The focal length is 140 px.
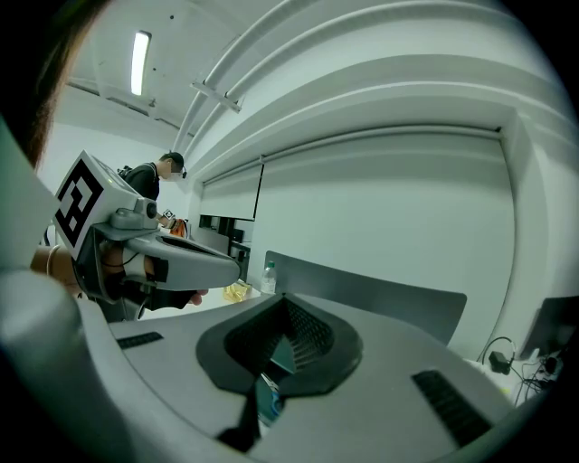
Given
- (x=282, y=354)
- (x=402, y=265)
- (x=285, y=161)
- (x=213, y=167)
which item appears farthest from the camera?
(x=213, y=167)

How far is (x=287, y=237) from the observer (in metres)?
0.977

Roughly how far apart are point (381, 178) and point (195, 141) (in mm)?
1954

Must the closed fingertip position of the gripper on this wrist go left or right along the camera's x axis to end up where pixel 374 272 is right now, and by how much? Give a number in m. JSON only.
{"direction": "right", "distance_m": 0.447}

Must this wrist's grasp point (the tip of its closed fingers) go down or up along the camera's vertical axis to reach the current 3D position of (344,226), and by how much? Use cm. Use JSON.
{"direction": "up", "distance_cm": 6.2}

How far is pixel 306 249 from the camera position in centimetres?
87.0

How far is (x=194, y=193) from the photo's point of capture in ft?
7.402

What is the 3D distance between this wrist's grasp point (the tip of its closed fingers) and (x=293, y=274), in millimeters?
489

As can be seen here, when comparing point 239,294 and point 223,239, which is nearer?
point 239,294

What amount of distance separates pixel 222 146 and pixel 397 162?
1.725m

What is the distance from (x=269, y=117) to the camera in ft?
3.066

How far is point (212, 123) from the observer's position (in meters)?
1.035

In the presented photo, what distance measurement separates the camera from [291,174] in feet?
3.334

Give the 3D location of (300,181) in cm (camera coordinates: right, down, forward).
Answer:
(9.5, -34.0, 95.5)

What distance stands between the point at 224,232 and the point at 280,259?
1.499 metres

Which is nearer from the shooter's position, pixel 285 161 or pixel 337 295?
pixel 337 295

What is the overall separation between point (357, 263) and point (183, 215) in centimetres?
313.2

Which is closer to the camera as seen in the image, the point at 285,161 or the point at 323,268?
the point at 323,268

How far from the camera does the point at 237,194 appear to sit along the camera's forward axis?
1.485m

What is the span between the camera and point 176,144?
1344 mm

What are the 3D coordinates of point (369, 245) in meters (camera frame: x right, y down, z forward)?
(0.419, 0.089, 0.635)

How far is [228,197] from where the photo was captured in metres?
1.625

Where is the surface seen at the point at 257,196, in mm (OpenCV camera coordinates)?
(-288, -299, 1258)

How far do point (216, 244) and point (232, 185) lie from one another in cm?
88.0

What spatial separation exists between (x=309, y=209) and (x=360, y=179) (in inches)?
14.18

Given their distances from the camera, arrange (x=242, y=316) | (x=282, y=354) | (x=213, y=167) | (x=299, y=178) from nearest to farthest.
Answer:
(x=242, y=316) → (x=282, y=354) → (x=299, y=178) → (x=213, y=167)

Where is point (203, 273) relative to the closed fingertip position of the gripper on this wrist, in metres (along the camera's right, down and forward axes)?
(-0.064, -0.015, -0.006)
